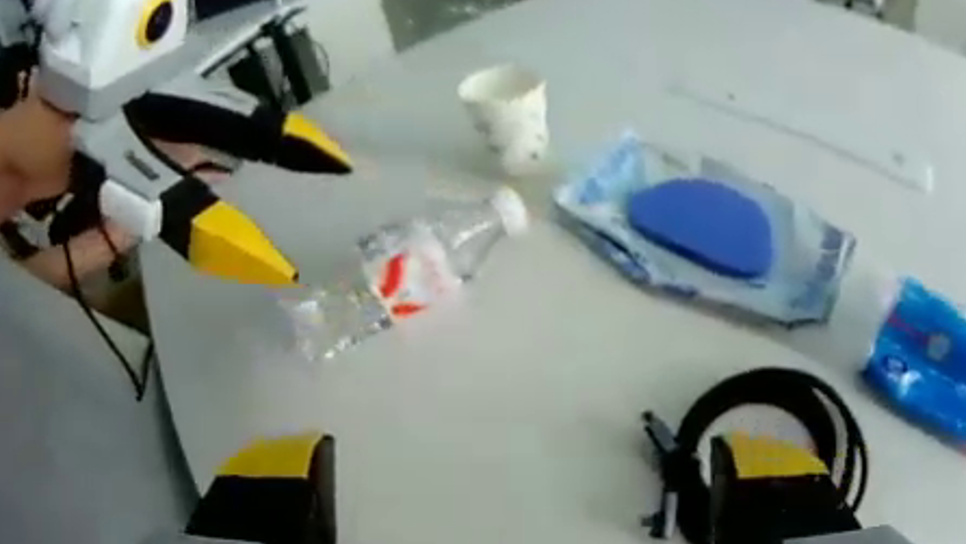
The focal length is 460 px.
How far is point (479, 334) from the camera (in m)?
0.28
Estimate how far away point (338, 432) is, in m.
0.24
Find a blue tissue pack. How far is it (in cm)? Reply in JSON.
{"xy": [692, 228], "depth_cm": 29.9}
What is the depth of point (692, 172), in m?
0.34
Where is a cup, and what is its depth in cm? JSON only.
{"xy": [499, 113], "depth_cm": 34.0}
